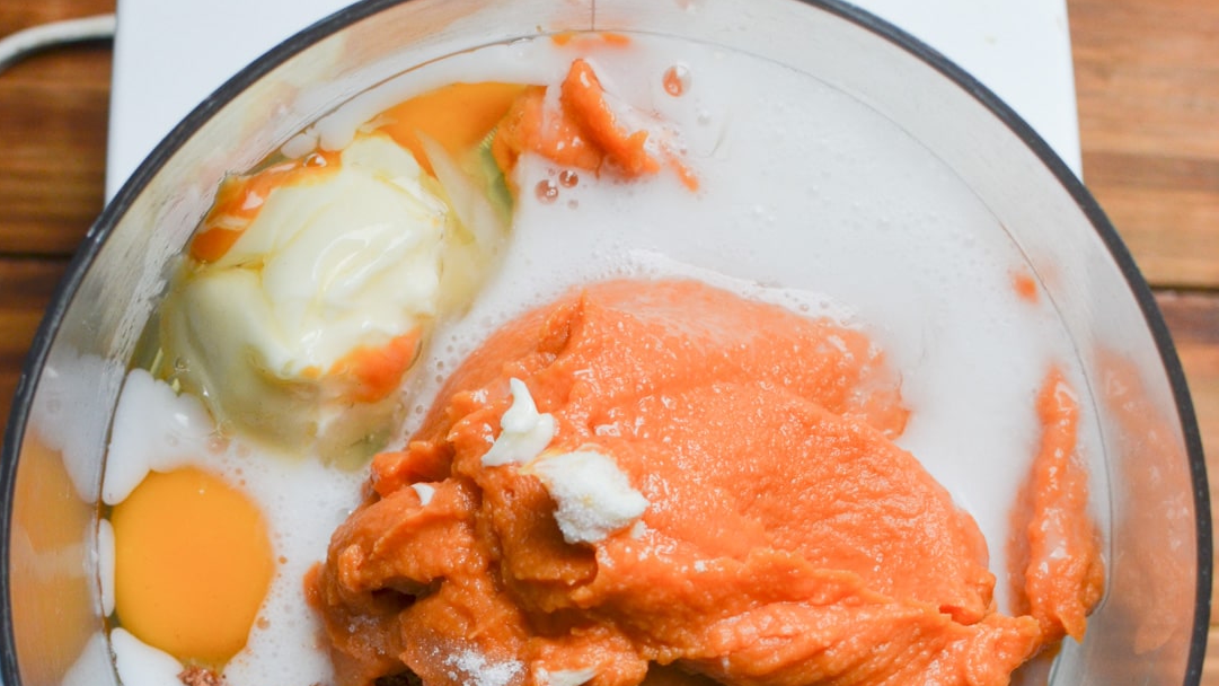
breadth of the raw egg yolk at (190, 564) (metres) ... 0.04
measured depth of the sweet potato puree at (713, 581) (metres) ... 0.43
